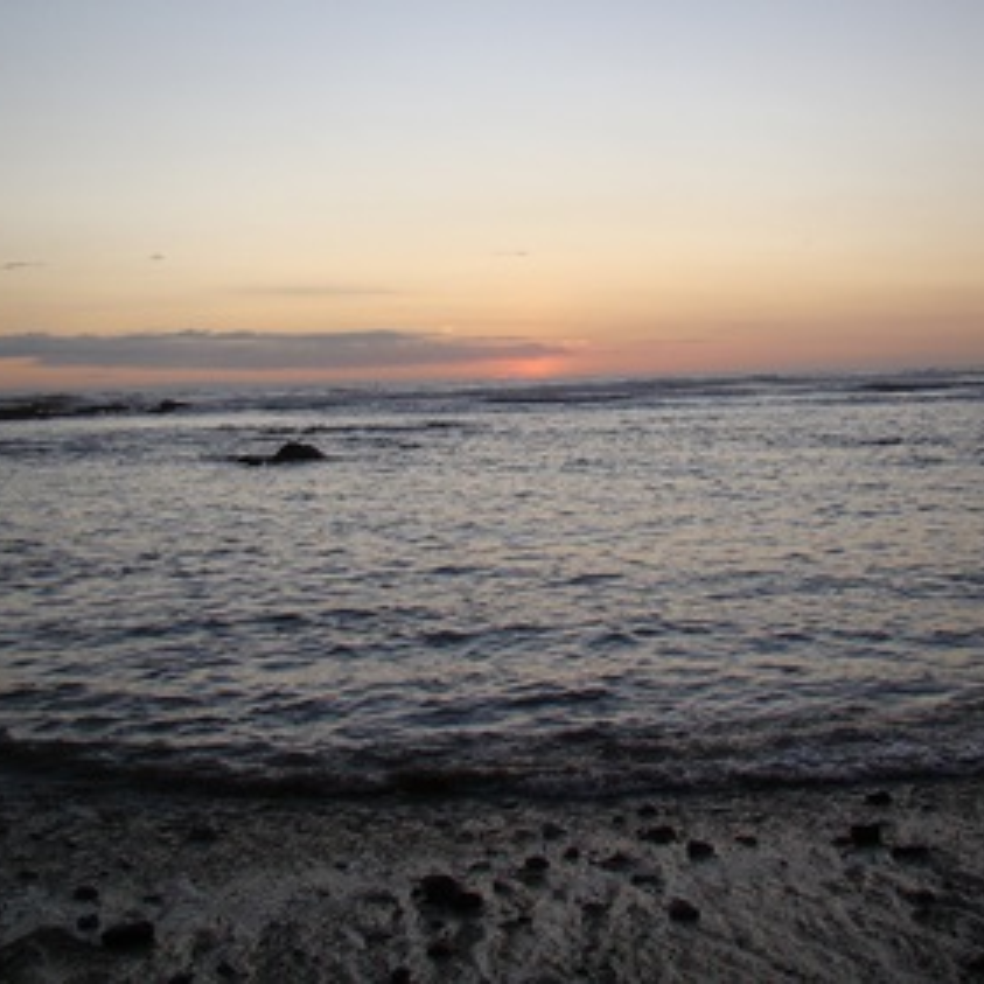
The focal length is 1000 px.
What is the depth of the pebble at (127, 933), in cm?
578.9
